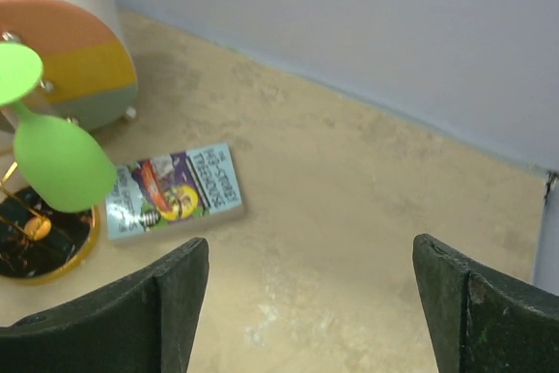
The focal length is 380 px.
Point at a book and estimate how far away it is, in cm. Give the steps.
Position in the image: (164, 191)
Edge pixels: (106, 205), (236, 179)
Span in the image = √((236 − 106)² + (205 − 179)²) = 133 px
True span ≈ 19.8 cm
Depth = focal length × true span ÷ span in the image = 380 × 19.8 ÷ 133 = 56.6 cm
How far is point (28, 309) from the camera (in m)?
0.512
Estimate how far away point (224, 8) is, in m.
0.704
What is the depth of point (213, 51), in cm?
75.7
